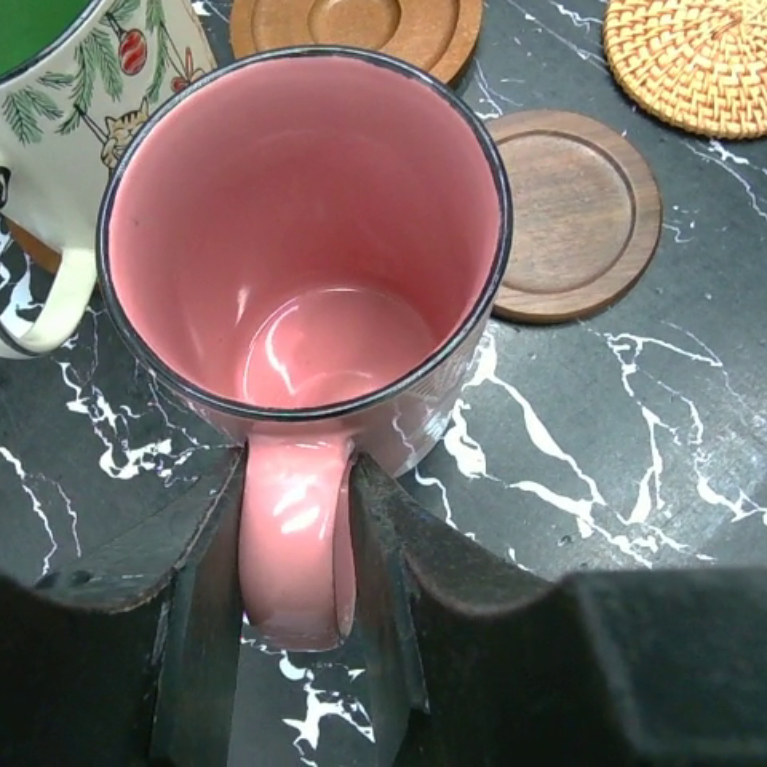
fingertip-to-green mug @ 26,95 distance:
12 centimeters.
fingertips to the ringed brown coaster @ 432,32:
21 centimeters.
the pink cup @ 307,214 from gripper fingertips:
7 centimeters.
